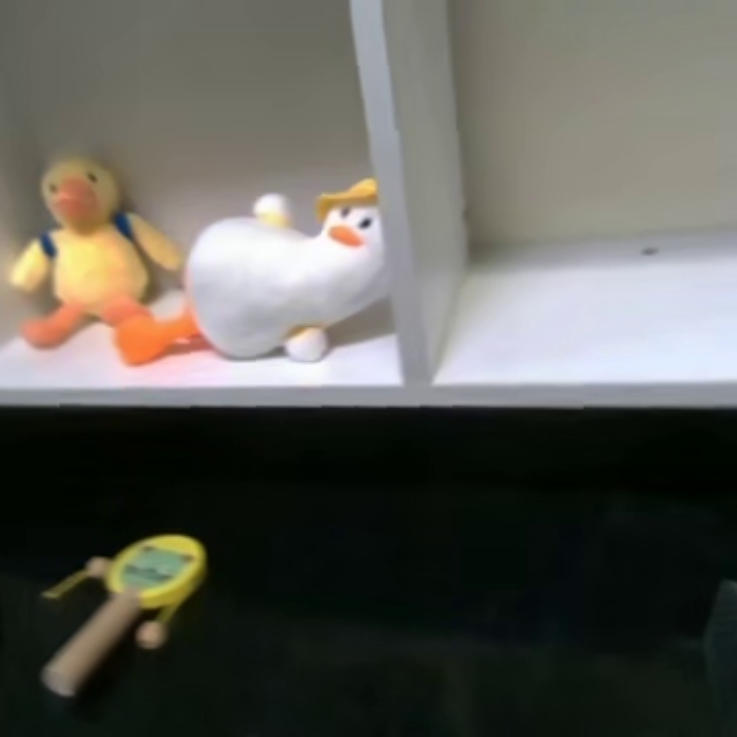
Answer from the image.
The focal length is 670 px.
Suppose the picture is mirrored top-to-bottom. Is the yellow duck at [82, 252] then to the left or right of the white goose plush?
left
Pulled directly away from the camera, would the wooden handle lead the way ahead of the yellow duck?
no
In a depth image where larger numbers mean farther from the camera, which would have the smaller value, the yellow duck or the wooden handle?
the wooden handle
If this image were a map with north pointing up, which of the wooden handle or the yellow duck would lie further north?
the yellow duck
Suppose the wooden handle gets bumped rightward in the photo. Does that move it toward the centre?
yes
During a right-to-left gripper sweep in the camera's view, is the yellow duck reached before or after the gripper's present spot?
after
